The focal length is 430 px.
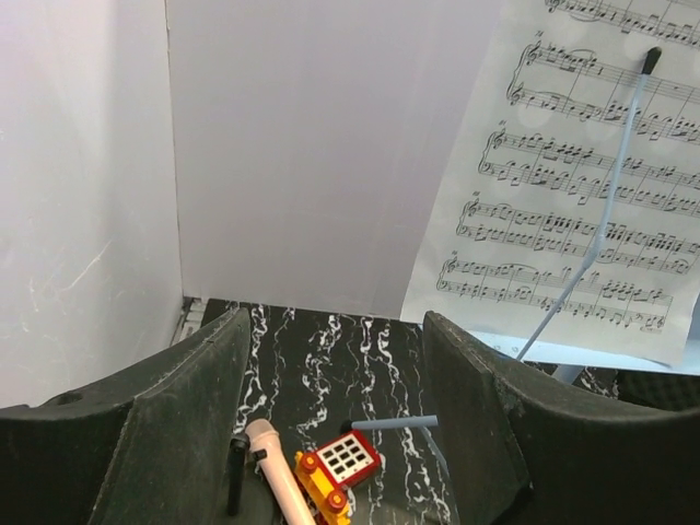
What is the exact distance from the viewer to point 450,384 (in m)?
0.112

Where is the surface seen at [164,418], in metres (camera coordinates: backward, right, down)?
(-0.075, -0.031, 0.027)

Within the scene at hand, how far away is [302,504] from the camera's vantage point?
23.17 inches

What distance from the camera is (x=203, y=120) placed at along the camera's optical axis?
2.322 feet

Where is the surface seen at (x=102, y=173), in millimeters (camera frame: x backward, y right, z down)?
(-448, -253, -98)

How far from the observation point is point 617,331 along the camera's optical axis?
11.97 inches

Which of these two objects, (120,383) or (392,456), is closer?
(120,383)

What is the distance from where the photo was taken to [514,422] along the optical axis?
2.83 inches

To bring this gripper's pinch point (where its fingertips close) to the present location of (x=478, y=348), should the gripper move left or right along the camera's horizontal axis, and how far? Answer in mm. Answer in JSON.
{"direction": "right", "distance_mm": 35}

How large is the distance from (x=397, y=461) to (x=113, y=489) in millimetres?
705

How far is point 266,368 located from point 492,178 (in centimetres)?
64.0

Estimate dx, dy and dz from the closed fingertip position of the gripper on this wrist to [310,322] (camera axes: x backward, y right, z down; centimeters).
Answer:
(-76.3, -6.6, 10.1)

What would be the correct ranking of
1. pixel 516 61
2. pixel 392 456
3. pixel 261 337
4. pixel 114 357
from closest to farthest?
pixel 516 61 < pixel 114 357 < pixel 392 456 < pixel 261 337

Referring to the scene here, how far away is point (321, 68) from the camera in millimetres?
656

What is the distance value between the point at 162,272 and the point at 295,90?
14.41 inches

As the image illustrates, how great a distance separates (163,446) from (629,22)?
27.4cm

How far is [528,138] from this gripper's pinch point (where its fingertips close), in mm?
170

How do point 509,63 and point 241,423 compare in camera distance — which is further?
point 241,423

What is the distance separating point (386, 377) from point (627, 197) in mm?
628

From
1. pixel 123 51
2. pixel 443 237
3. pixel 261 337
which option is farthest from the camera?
pixel 261 337

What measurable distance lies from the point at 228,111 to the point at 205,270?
34.4 cm

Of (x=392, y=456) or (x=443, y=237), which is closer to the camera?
(x=443, y=237)

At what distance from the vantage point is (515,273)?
0.942 feet

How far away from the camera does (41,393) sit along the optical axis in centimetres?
38.2

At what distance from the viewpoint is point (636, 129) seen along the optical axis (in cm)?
24.4

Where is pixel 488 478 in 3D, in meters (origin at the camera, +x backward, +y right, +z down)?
(-0.084, 0.029, 0.042)

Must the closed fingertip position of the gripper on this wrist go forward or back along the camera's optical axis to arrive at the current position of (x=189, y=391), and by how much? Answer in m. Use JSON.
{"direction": "back", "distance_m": 0.062}
